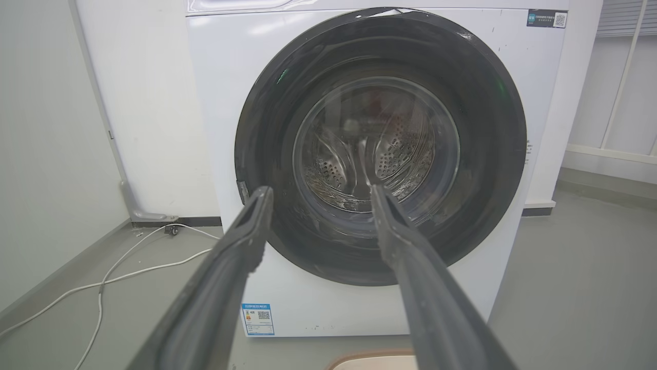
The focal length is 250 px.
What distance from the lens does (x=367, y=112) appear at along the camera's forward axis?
1.511 ft

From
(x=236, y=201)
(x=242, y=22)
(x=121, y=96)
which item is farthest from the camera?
(x=121, y=96)

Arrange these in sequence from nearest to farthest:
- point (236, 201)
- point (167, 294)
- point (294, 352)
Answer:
point (236, 201), point (294, 352), point (167, 294)

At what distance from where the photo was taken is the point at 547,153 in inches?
41.52

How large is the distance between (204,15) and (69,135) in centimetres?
87.5

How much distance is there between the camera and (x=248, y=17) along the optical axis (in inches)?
14.84

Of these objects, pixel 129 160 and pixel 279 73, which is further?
pixel 129 160

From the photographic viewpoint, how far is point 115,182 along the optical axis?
41.59 inches

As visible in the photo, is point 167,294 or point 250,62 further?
point 167,294

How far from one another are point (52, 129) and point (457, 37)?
119.1 cm

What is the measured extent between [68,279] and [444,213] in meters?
1.280

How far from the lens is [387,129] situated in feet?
1.579

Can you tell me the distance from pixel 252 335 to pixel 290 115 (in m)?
0.562

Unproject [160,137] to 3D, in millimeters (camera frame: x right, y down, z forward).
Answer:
(-692, -171, 1027)

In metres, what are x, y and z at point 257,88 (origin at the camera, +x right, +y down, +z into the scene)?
(-0.108, -0.142, 0.391)

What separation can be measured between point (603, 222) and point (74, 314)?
6.867 feet

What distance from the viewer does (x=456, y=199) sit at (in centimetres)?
46.5

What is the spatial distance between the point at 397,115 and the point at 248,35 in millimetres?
285

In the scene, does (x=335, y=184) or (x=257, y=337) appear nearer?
(x=335, y=184)

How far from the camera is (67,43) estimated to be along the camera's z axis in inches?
32.19

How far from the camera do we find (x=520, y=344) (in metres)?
0.611

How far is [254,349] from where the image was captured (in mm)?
632

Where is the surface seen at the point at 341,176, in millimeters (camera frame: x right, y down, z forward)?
(30, -4, 535)
